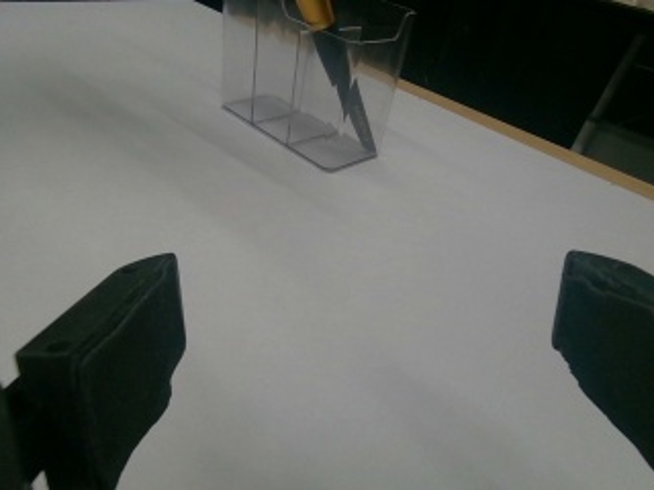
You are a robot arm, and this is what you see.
Is pixel (x=489, y=239) more than 11 cm from where the picture was taken? Write 1 for yes and 0 for no. 1
Is pixel (x=21, y=315) more than 30 cm from where the picture was taken? Write 1 for yes and 0 for no. 0
Is pixel (x=162, y=388) more than 4.5 cm from where the picture was taken? Write 1 for yes and 0 for no. 1
